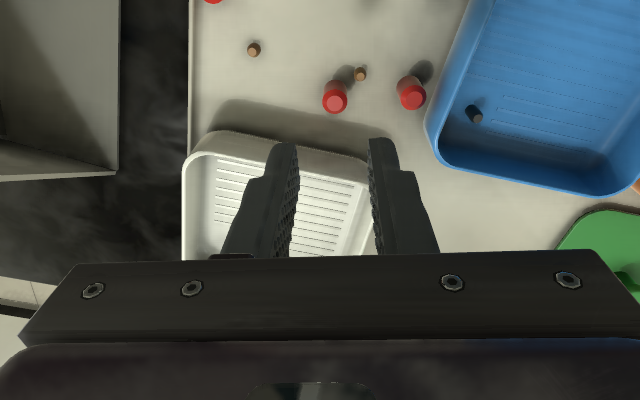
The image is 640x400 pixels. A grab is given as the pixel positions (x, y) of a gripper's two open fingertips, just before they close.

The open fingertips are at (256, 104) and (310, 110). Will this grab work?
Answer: No

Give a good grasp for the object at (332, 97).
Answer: [[307, 92], [363, 95]]

